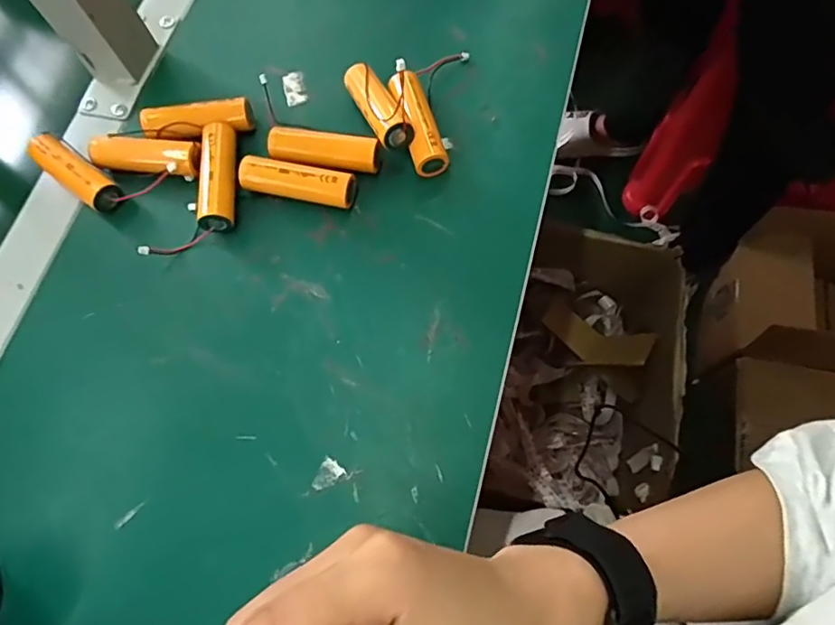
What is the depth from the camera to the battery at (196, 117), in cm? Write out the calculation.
Edge pixels: (140, 126), (252, 113)
Actual size across the view ≈ 7.7 cm
Apparent size = √((252 − 140)² + (126 − 113)²) = 113 px
Focal length ≈ 560 px
Distance = focal length × actual size / apparent size = 560 × 7.7 / 113 = 38.2 cm
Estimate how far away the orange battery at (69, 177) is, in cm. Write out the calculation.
Edge pixels: (31, 138), (117, 206)
Actual size across the view ≈ 7.4 cm
Apparent size = √((117 − 31)² + (206 − 138)²) = 110 px
Distance = focal length × actual size / apparent size = 560 × 7.4 / 110 = 37.7 cm
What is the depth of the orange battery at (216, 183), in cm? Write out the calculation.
Edge pixels: (219, 122), (215, 230)
Actual size across the view ≈ 7.1 cm
Apparent size = √((219 − 215)² + (230 − 122)²) = 108 px
Distance = focal length × actual size / apparent size = 560 × 7.1 / 108 = 36.8 cm
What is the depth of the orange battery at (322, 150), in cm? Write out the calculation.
Edge pixels: (267, 143), (378, 157)
Actual size across the view ≈ 7.3 cm
Apparent size = √((378 − 267)² + (157 − 143)²) = 112 px
Distance = focal length × actual size / apparent size = 560 × 7.3 / 112 = 36.5 cm
